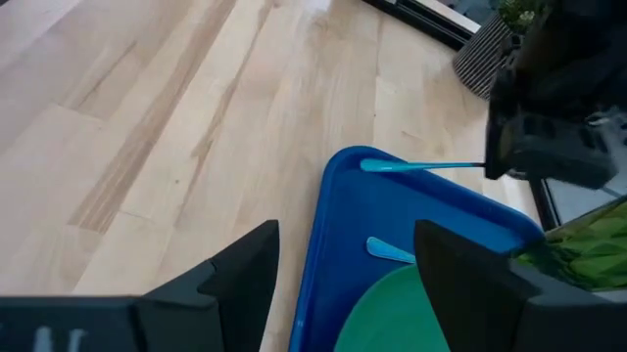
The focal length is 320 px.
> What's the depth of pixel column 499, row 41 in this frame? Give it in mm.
511
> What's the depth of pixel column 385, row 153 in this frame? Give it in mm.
375
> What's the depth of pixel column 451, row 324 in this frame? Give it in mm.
82
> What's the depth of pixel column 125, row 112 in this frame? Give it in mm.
294
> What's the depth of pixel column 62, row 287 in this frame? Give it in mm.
214
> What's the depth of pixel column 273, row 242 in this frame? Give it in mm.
95
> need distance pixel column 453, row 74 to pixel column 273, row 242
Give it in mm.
596
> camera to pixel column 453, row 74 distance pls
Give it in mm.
584
